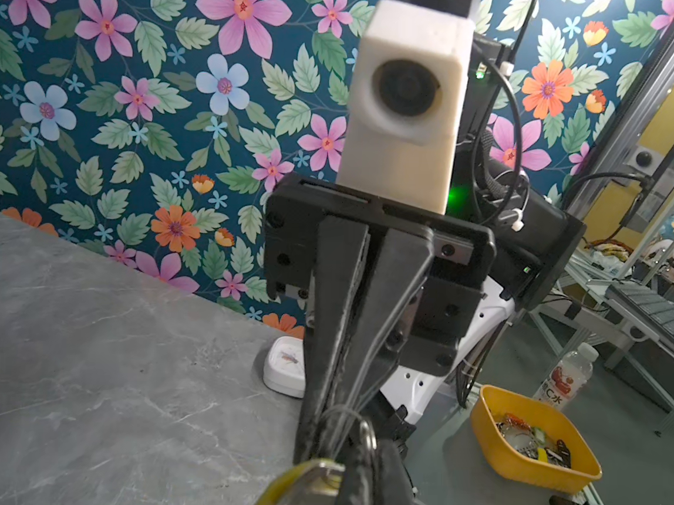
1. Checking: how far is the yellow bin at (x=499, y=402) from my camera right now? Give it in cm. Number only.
80.3
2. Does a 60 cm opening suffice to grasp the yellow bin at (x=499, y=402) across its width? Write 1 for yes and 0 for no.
1
